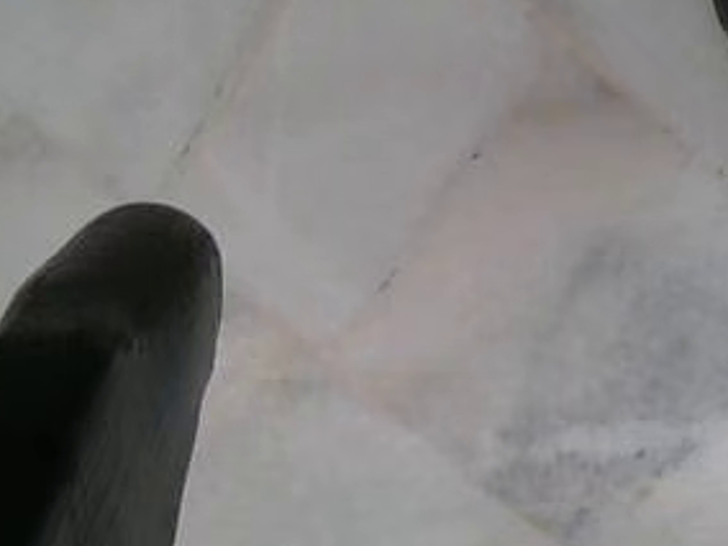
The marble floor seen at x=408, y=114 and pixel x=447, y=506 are 25.2 centimeters apart.
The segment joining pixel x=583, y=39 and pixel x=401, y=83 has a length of 10.6 centimeters.
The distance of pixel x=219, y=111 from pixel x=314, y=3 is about 8.6 centimeters.
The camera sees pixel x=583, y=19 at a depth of 55.0 centimeters.
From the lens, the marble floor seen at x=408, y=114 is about 58.4 centimeters away.
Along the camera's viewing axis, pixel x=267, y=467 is 67.4 centimeters out.
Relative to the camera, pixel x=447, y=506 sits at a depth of 65.6 centimeters.
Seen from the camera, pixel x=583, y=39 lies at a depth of 55.3 centimeters.
